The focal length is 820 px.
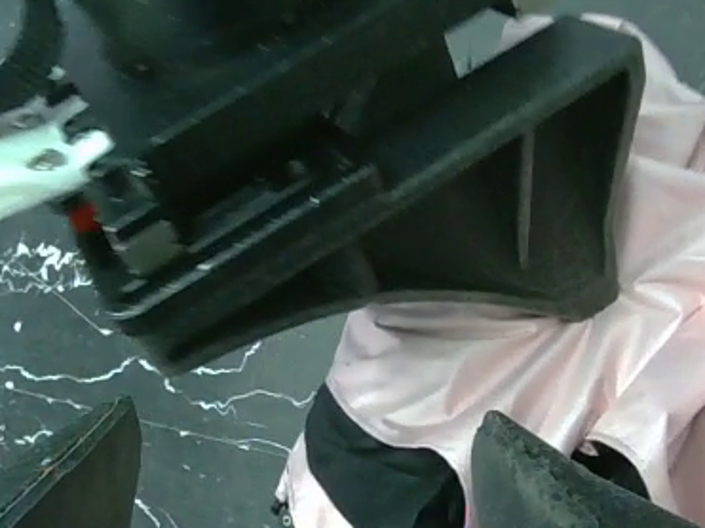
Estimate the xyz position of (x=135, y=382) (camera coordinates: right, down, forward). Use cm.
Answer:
(-8.6, 4.7, 31.8)

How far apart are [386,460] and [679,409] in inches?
2.61

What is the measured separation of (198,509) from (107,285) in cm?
17.6

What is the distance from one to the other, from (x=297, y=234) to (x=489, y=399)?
8.0 cm

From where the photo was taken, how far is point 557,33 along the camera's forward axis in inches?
6.02

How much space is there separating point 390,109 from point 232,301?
0.045 m

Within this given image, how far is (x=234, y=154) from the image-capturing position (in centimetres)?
13.3

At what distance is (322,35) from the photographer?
0.133 metres

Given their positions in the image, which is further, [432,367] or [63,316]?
[63,316]

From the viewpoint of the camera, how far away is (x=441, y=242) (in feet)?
0.542

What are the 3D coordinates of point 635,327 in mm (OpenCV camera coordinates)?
(64, 15, 189)

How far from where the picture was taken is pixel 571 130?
0.166m

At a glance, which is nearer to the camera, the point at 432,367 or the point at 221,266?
the point at 221,266

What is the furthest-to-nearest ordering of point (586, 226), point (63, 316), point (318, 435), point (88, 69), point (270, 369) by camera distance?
1. point (63, 316)
2. point (270, 369)
3. point (318, 435)
4. point (586, 226)
5. point (88, 69)

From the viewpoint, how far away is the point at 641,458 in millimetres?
172

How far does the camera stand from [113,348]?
0.330 metres

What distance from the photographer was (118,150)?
12.9 centimetres

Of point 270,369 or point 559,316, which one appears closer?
point 559,316

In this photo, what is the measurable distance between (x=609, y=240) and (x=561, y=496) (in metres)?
0.097

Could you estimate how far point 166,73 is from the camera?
0.140 metres

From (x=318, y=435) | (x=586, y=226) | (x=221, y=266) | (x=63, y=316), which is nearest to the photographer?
(x=221, y=266)

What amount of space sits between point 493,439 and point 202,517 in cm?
18.1

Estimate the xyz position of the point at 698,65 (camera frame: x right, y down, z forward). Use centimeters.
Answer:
(9.3, -5.3, 23.0)
